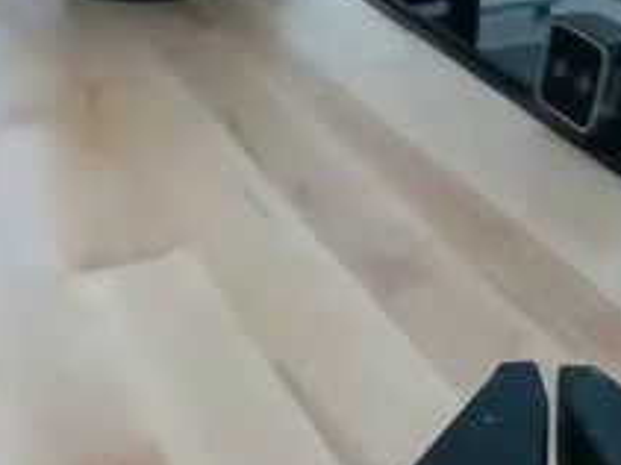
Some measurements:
[request] Does point (98,27) fall at a range of less than 14 inches from the camera?
[reply] no
[request] Does point (334,360) fall at a range of less than 25 inches from the camera?
[reply] yes
[request] Does point (130,113) fall at a range of less than 41 inches from the camera?
[reply] yes
[request] Does point (204,125) fall at a range of less than 12 inches from the camera?
[reply] no
[request] Does point (360,125) fall at a range of less than 10 inches from the camera?
[reply] no
[request] Does point (610,116) fall at a range of less than 28 inches from the camera?
[reply] yes
[request] what depth is point (607,384) at
(Unit: inches) Number only.
[reply] 3.8
[request] distance point (610,116) and point (607,384)
(Unit: inches) Number only.
[reply] 14.3
